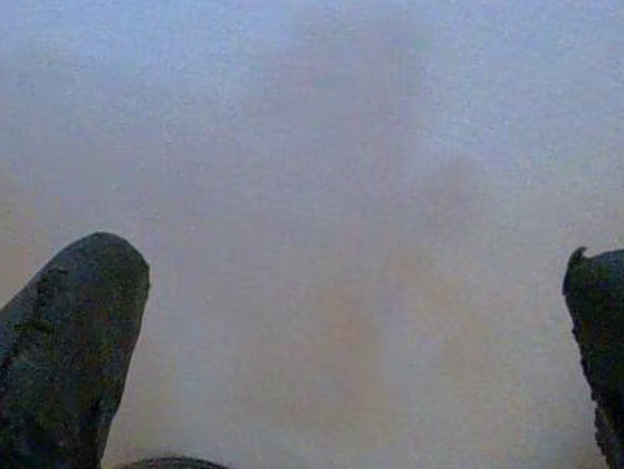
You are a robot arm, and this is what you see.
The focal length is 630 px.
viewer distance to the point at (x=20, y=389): 6.4 cm
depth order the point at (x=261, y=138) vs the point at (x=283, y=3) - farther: The point at (x=261, y=138)
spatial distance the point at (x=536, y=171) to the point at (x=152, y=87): 17.0 cm
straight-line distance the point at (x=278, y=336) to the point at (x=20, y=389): 34.3 cm
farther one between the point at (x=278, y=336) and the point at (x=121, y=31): The point at (x=278, y=336)
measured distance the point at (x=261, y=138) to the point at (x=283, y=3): 6.8 cm
